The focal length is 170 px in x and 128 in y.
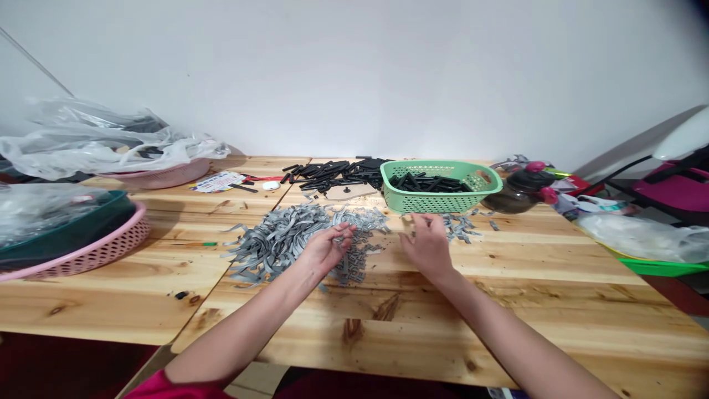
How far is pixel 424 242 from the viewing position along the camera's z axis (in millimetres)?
283

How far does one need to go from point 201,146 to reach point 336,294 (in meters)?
0.718

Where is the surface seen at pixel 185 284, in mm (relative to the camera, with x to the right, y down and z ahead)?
(-322, 213, 323)

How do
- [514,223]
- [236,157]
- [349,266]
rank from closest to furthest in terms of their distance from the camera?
1. [349,266]
2. [514,223]
3. [236,157]

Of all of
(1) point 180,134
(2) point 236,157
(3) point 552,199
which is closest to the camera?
(3) point 552,199

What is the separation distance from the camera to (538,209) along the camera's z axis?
0.504 metres

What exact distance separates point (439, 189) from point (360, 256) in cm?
31.8

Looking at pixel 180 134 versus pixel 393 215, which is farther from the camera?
pixel 180 134

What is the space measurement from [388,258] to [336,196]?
277 mm

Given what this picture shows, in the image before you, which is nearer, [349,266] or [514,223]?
[349,266]

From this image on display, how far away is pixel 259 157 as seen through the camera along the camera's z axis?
800 mm

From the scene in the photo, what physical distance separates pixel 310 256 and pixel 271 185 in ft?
1.400

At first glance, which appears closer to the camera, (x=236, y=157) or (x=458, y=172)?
(x=458, y=172)

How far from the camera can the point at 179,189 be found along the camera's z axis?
59.8cm

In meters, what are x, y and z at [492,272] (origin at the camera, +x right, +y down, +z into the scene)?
(0.264, 0.193, 0.336)

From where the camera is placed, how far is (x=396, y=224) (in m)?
0.442

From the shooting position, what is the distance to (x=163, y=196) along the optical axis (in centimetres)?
55.9

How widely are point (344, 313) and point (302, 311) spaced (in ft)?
0.228

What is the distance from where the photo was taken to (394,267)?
1.137ft

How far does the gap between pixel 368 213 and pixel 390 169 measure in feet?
0.641

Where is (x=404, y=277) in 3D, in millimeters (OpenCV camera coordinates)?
(91, 201, 328)

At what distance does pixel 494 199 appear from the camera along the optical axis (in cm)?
47.7

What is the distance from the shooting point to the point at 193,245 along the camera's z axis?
1.302 ft
